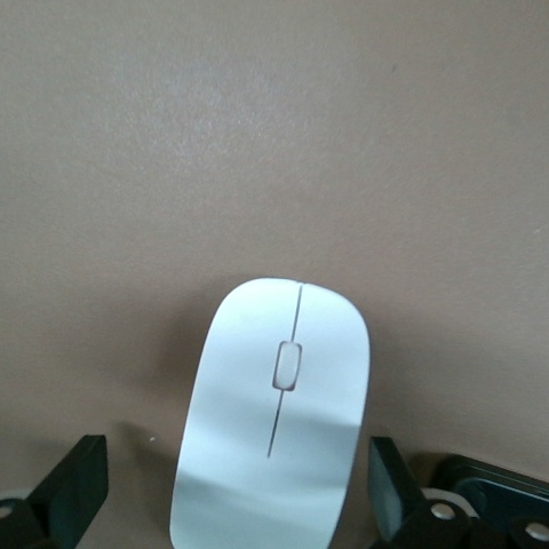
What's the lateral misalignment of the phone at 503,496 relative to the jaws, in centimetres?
9.5 to the right
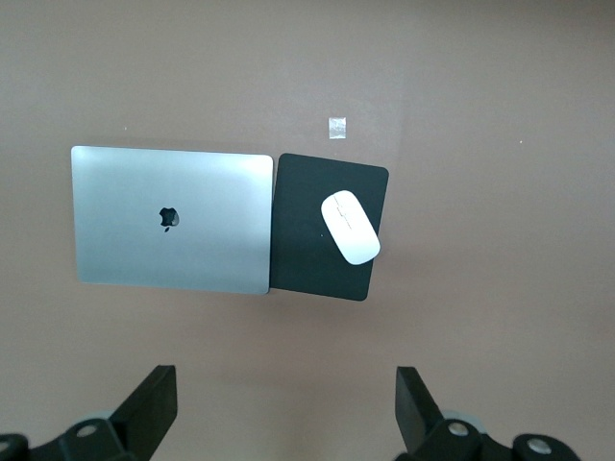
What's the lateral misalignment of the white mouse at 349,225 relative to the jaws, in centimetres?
6.5 to the right
